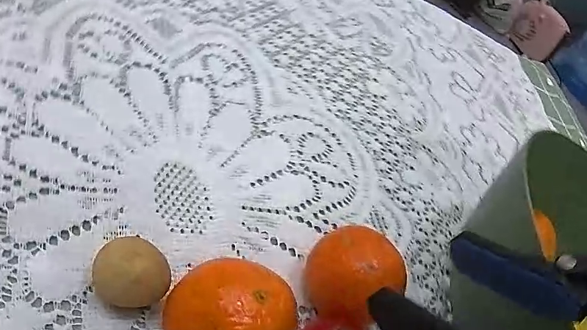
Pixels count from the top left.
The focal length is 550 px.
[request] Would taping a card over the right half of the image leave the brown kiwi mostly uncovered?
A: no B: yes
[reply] B
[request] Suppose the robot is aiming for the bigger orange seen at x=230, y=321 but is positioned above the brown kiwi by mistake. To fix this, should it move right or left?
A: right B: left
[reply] A
